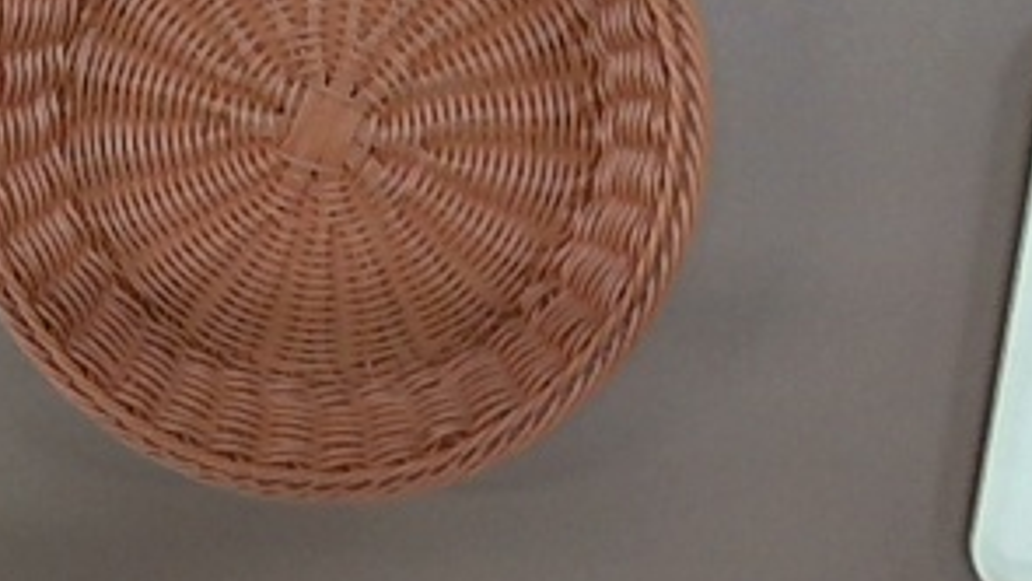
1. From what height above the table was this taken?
581 mm
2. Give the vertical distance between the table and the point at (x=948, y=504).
0 mm
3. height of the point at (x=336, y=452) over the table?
45 mm
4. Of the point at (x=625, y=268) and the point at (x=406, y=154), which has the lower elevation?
the point at (x=406, y=154)
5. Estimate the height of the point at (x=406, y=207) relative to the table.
17 mm
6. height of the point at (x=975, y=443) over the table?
0 mm
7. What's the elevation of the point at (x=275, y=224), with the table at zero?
17 mm
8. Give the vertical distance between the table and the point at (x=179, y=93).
15 mm
